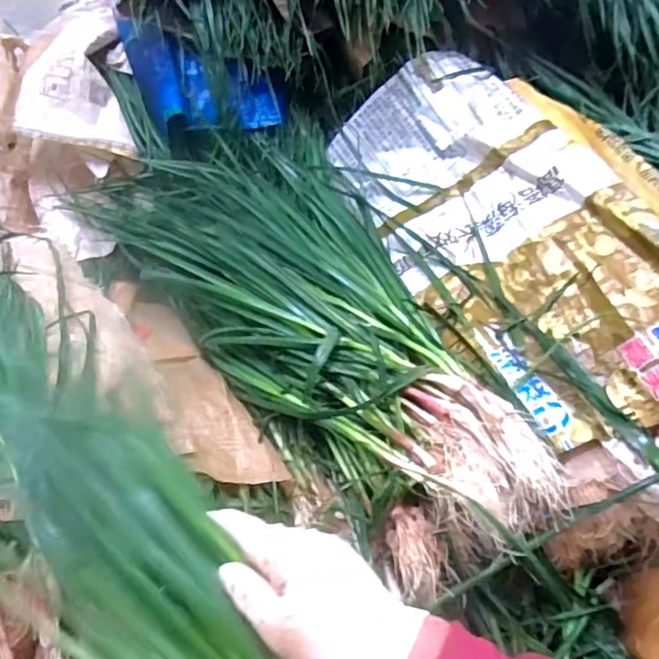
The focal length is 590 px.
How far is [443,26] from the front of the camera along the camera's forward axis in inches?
35.23

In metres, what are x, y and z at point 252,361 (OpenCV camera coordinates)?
(-0.094, 0.039, 0.728)

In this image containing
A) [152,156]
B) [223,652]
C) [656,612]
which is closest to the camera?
[223,652]

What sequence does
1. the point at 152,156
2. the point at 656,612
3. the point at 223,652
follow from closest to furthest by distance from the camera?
the point at 223,652
the point at 656,612
the point at 152,156

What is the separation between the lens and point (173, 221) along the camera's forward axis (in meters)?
0.817

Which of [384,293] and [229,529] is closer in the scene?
[229,529]

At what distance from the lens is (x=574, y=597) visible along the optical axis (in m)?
0.676

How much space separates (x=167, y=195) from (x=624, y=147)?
2.107 ft

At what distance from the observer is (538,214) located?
2.555 feet

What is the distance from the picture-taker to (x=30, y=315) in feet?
2.311

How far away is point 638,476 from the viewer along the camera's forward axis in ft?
2.054

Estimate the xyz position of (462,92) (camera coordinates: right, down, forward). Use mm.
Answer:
(190, -338, 845)

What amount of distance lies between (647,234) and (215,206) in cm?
55.2

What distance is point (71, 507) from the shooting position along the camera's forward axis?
0.384m

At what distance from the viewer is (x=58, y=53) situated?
0.854 meters

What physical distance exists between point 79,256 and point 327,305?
0.422 meters

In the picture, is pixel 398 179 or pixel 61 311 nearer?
pixel 61 311

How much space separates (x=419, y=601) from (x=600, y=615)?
26.2cm

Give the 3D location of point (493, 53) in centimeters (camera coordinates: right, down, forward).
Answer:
(25.9, -43.7, 94.0)

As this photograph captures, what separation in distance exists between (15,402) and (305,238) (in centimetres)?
39.3

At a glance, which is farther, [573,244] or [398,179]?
[398,179]

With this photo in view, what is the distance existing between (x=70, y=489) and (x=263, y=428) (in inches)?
13.93

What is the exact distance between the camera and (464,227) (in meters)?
0.812
